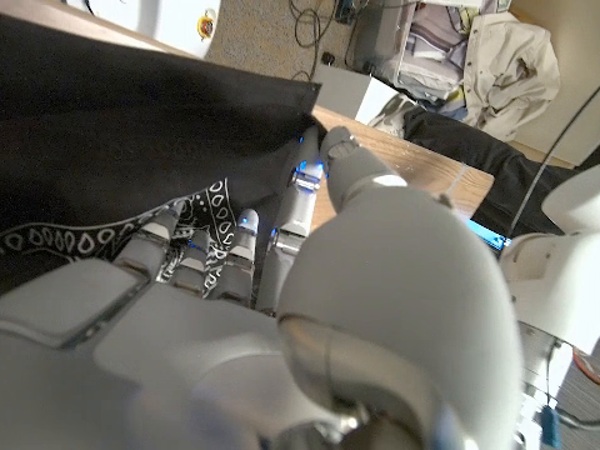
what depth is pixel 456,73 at 38.4 inches, roughly.
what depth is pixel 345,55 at 42.3 inches, roughly.
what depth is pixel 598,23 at 36.7 inches, roughly.
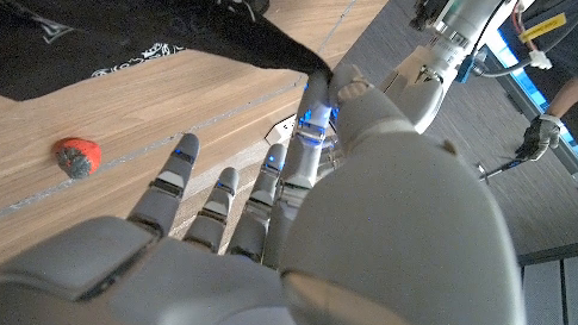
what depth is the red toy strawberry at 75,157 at 11.3 inches, roughly.
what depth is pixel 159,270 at 2.3 inches, roughly.
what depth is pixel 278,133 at 36.2 inches, roughly.
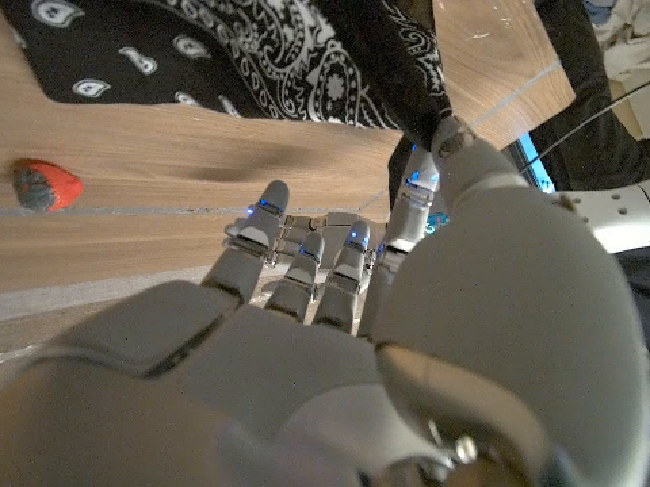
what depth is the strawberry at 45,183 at 12.6 inches, roughly.
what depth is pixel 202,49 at 10.3 inches, roughly.
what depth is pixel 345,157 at 19.2 inches, roughly.
